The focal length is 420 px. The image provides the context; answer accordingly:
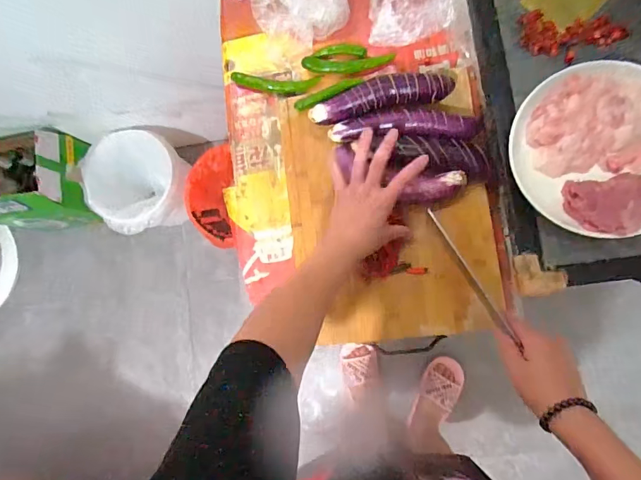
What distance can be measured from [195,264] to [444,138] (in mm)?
1036

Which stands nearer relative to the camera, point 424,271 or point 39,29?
point 424,271

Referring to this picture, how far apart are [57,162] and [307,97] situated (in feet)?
2.789

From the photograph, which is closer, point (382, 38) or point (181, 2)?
point (382, 38)

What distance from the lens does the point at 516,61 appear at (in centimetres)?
51.3

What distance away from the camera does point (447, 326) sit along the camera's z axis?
615mm

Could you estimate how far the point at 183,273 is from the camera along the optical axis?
142.9 cm

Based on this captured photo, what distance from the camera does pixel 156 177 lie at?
4.446 feet

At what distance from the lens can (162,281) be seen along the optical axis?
1442mm

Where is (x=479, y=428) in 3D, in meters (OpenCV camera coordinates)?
(0.484, 0.574, 1.278)

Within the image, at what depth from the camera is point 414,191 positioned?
1.983ft

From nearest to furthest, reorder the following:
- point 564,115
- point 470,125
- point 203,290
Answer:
point 564,115
point 470,125
point 203,290

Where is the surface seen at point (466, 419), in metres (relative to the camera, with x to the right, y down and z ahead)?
(0.449, 0.555, 1.294)

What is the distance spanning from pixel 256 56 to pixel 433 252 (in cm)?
42.6

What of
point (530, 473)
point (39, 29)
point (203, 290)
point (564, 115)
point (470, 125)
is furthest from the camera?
point (203, 290)

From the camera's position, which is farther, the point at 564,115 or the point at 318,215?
the point at 318,215

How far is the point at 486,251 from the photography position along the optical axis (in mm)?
621

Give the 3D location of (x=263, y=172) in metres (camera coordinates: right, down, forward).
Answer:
(-0.094, -0.113, 0.696)

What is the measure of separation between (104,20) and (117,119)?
10.32 inches

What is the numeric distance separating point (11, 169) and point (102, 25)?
0.573 meters

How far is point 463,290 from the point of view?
2.017ft

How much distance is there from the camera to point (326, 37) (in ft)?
2.223

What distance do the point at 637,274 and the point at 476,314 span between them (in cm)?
19.7
